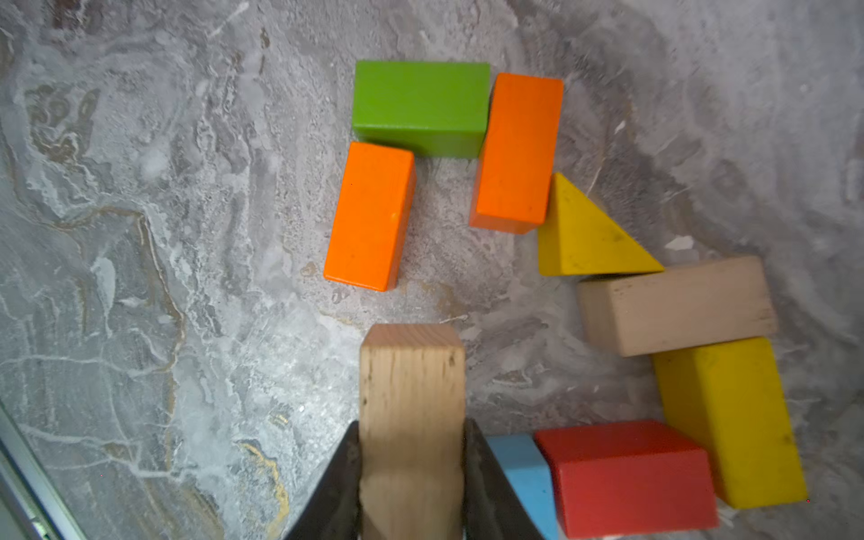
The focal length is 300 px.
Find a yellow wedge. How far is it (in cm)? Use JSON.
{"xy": [584, 238], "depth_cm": 12.4}
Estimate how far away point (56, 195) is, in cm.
17.6
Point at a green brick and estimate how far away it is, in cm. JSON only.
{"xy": [420, 107], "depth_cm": 13.2}
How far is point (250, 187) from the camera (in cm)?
16.7
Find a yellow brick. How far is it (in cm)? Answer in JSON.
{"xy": [729, 420], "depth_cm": 11.8}
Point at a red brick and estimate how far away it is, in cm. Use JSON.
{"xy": [626, 481], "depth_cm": 12.0}
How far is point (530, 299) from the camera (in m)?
0.153
